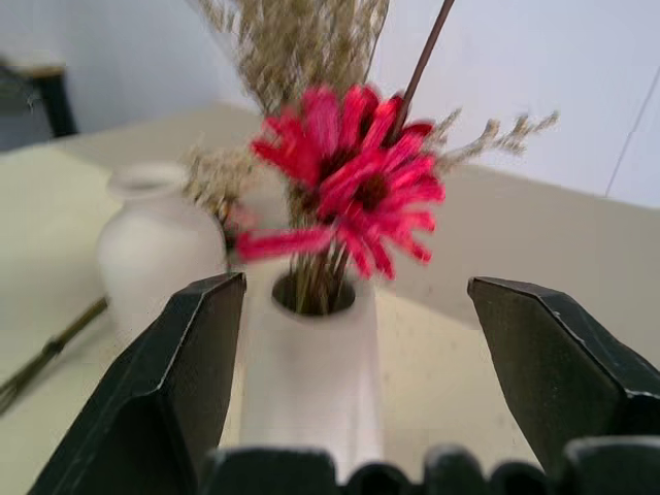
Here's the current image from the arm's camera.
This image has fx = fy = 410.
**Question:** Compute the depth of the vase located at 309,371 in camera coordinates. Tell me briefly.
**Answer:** The distance between the lens and the vase located at 309,371 is 5.6 inches.

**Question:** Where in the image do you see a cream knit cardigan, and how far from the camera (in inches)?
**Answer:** This photo doesn't show any cream knit cardigan.

